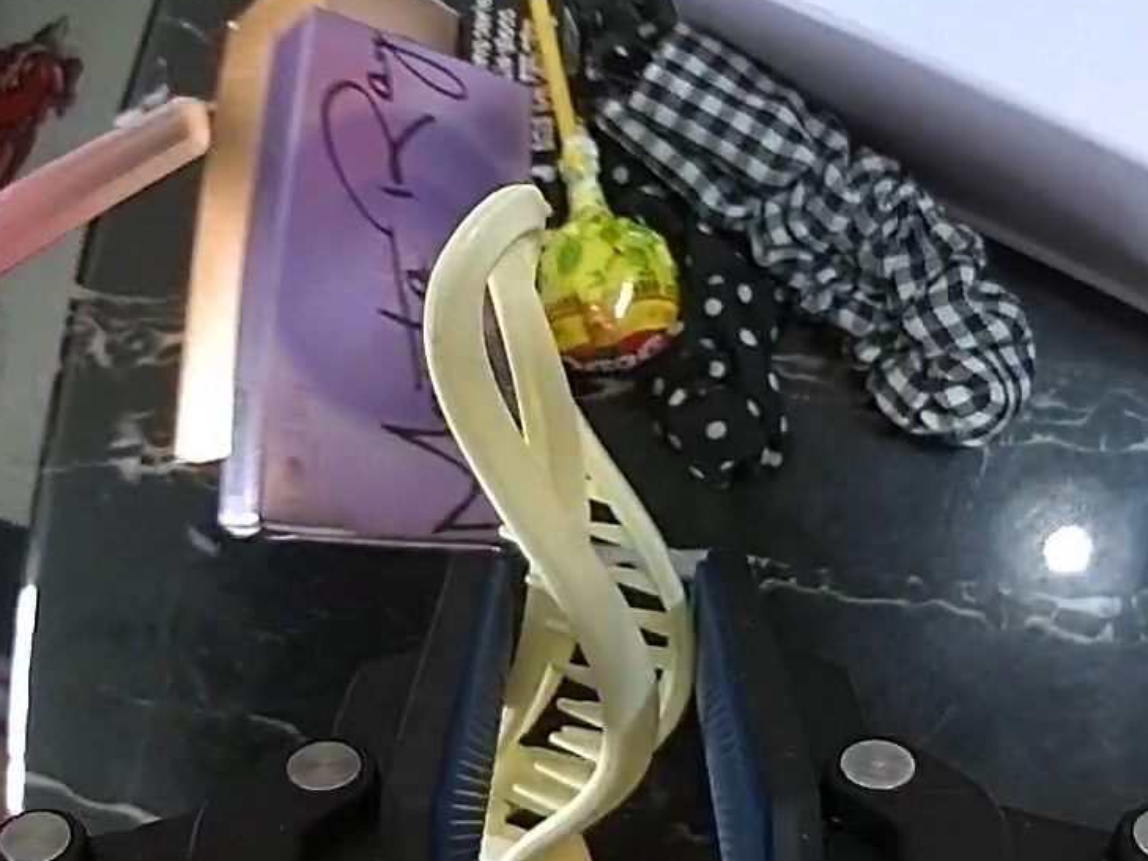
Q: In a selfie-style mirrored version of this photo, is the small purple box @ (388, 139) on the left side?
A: no
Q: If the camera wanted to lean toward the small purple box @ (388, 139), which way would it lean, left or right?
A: left
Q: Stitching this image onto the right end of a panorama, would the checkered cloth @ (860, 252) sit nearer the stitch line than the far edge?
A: no
